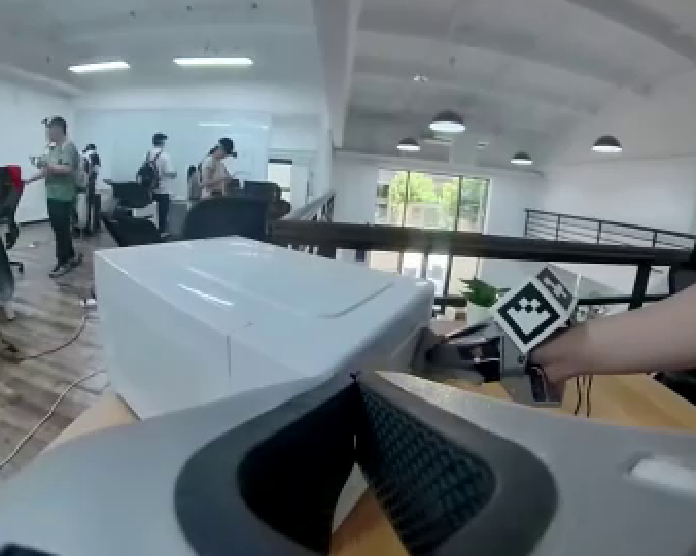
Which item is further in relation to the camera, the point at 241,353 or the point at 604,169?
the point at 604,169

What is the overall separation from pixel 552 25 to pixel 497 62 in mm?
1042

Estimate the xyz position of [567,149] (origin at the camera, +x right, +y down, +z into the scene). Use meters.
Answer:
(4.196, -2.291, 4.818)

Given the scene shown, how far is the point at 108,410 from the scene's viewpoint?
0.457 m

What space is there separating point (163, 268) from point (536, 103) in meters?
6.081

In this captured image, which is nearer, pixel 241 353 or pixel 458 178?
pixel 241 353

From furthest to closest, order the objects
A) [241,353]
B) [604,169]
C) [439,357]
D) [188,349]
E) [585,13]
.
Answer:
[604,169]
[585,13]
[439,357]
[188,349]
[241,353]

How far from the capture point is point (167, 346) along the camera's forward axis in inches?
12.97

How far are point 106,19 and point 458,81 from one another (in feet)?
18.413

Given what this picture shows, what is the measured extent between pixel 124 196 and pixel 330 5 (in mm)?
1558

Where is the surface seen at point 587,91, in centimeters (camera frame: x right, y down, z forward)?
(407.6, -295.5, 381.2)

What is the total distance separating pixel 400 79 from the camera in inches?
167.18

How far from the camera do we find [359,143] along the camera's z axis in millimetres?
5451

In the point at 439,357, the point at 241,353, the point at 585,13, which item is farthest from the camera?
the point at 585,13

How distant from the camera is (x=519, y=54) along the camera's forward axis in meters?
3.258

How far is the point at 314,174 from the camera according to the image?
5.131 m

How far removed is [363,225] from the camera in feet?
3.329

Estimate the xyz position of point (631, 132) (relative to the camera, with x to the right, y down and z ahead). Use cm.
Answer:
(475.9, -219.6, 370.8)

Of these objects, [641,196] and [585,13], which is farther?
[641,196]

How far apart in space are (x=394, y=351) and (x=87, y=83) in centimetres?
664.0

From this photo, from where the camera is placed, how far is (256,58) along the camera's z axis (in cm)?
412.6

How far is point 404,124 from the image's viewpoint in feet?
17.238

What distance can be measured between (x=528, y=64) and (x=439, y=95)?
1.613 meters
